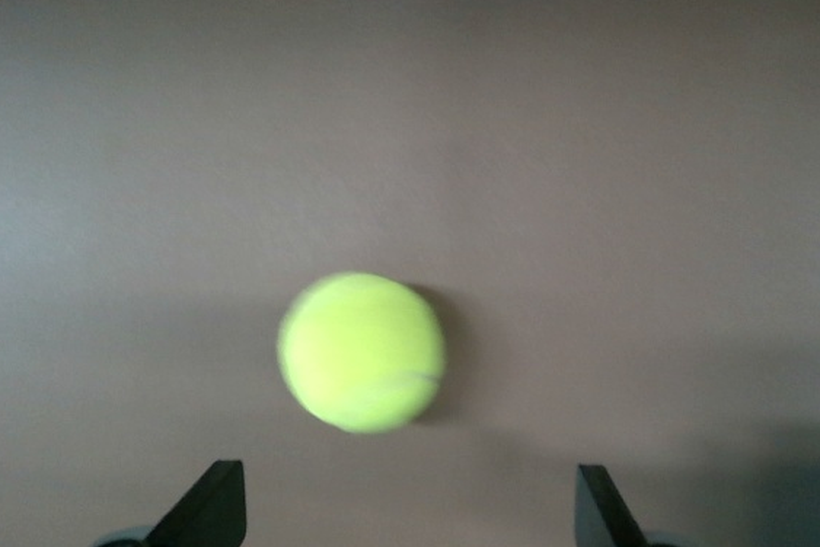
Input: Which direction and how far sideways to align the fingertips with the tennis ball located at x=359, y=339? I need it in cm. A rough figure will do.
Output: My estimate is 3 centimeters left.
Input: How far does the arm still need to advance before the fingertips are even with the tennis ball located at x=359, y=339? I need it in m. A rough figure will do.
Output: I'd say 0.07 meters.
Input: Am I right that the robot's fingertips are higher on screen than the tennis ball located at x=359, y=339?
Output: No.
